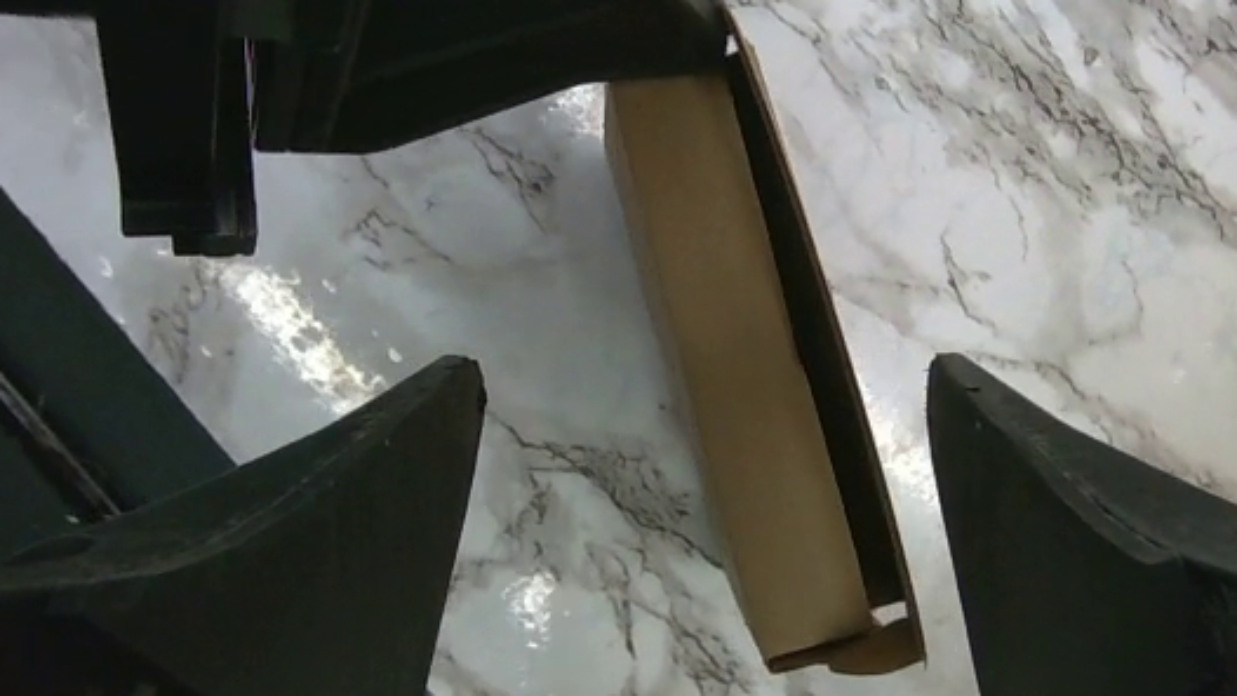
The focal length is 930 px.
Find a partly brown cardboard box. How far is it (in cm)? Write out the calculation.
Pixel: (734, 280)
Edge pixels: (683, 394), (843, 347)
Apparent size = sqrt((843 - 683)^2 + (394 - 347)^2) = 167 px
Physical size ≈ 3.4 cm
Distance = focal length * physical size / apparent size = 930 * 3.4 / 167 = 18.9 cm
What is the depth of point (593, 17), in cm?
15.3
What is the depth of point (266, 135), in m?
0.134
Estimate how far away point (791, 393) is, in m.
0.189
